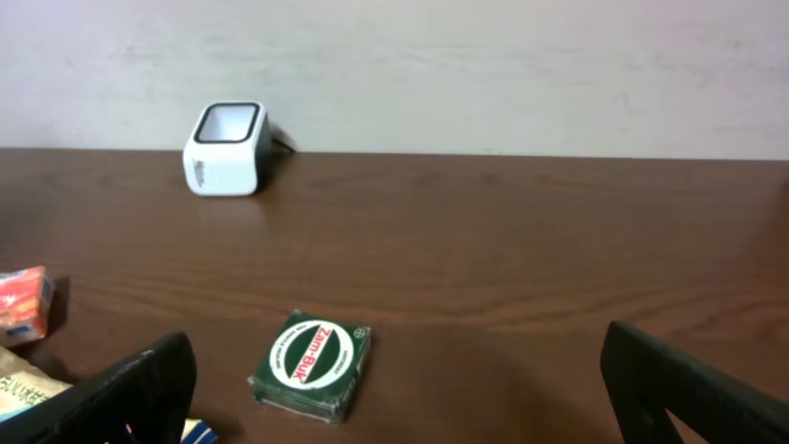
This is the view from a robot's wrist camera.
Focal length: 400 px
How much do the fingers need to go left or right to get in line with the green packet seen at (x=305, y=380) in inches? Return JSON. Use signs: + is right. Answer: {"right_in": -2}
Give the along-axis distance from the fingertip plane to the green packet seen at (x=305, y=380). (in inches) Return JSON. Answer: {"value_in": 4}
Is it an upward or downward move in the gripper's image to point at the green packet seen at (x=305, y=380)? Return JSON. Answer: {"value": "down"}
